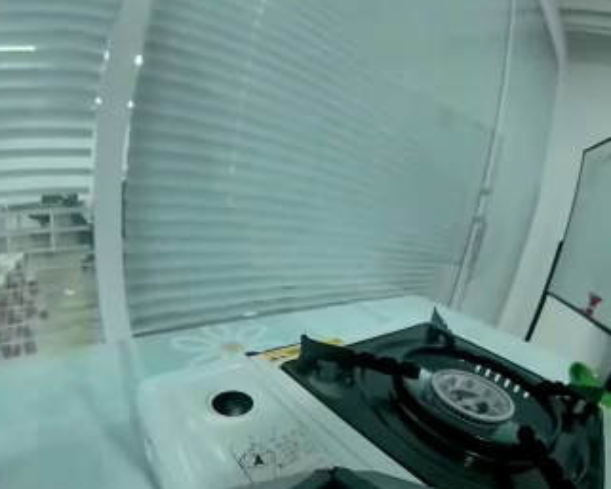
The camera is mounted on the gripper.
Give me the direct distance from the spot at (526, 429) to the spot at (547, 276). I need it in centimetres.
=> 205.2 cm.
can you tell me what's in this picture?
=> a portable gas stove sits on a light table in front of a glass partition with blinds, with part of a board on a stand off to the right.
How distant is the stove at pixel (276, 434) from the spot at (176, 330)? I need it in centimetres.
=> 32.4 cm.
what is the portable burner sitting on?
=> it's sitting on a pale table.
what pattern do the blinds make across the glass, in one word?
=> stripes
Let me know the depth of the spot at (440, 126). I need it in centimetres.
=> 74.2 cm.
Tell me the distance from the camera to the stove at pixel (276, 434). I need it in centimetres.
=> 11.8 cm.
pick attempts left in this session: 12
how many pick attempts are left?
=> 12 pick attempts
